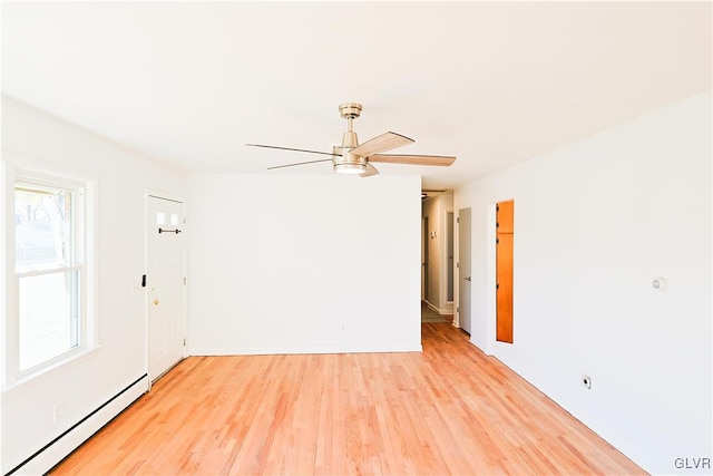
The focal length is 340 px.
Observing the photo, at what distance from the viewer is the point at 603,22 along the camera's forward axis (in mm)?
1318

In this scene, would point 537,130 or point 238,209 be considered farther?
point 238,209

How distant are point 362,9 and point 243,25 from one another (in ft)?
1.57

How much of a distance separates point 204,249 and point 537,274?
165 inches

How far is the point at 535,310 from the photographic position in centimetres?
365

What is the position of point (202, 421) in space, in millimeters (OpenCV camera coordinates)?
(-1355, 1614, 2953)

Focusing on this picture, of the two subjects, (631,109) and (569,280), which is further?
(569,280)

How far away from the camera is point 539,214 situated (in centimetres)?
356

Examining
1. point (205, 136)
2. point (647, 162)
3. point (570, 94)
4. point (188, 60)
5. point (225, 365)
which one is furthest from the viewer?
point (225, 365)

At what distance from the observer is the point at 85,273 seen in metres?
2.78

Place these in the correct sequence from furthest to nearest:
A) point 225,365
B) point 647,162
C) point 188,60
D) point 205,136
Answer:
1. point 225,365
2. point 205,136
3. point 647,162
4. point 188,60

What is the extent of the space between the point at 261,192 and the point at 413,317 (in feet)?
9.10

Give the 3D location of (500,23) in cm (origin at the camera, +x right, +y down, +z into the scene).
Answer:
(57, -84, 132)

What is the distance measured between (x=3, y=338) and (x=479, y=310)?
4.89 meters

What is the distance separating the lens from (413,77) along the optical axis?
1.76 metres

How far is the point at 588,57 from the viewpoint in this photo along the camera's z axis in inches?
61.7

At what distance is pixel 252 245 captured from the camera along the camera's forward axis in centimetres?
471

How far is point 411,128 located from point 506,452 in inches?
100

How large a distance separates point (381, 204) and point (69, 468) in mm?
3965

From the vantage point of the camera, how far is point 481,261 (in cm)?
483

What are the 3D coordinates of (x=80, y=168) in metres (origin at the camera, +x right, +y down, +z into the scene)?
(-2.20, -0.55, 2.68)

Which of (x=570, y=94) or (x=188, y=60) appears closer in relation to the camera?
(x=188, y=60)

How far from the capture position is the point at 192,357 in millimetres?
4574
